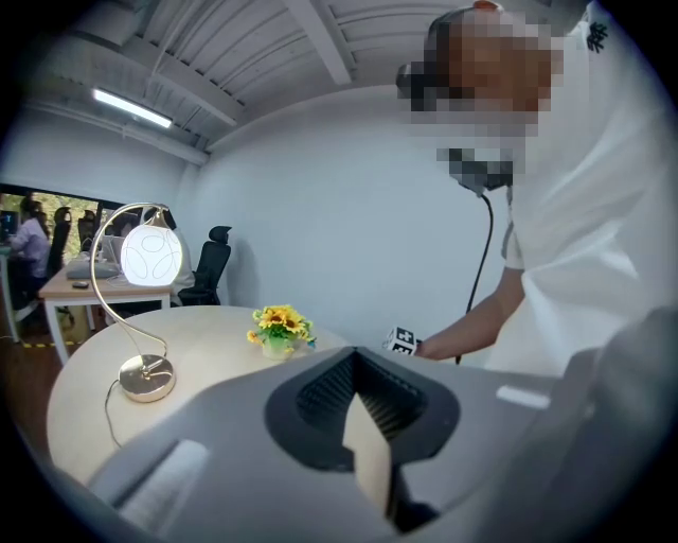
Does the spot at pixel (211, 299) lie farther from the camera than the spot at pixel (196, 207)?
A: No
B: Yes
A
Is the spot at pixel (218, 347) nearer the camera than the spot at pixel (287, 147) is?
A: No
B: Yes
B
What is the Euclidean distance between the spot at pixel (211, 299) and the spot at pixel (422, 226)?
A: 7.1 meters
B: 3.6 meters
C: 1.8 meters
C
Compute the depth of the spot at pixel (422, 226) in camera coordinates.
A: 0.5 meters
B: 0.9 meters
C: 0.3 meters
B
Estimate the distance from the camera to the spot at pixel (281, 270).
A: 1.3 meters
B: 0.2 meters
C: 0.4 meters
D: 0.7 meters
A
What's the range from the camera to the spot at pixel (286, 300)?
A: 0.7 meters
B: 1.3 meters
B
Distance, the spot at pixel (196, 207) to the spot at pixel (287, 147)?
A: 3.6 meters
B: 6.4 meters
C: 2.1 meters
C
Calculate the distance from the spot at pixel (281, 270) to the spot at pixel (218, 347).
A: 0.3 meters
B: 0.5 meters
C: 0.9 meters
C
